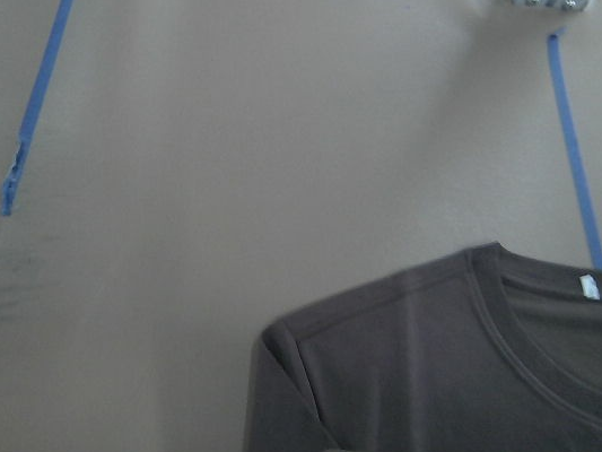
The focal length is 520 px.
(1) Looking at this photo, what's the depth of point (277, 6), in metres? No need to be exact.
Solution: 0.38
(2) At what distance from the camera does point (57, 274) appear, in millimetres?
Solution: 286
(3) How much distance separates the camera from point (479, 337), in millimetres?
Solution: 297
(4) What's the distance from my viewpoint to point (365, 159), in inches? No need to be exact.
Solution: 13
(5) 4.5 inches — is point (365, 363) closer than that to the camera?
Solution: Nope.
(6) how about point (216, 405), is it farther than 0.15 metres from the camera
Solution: Yep.
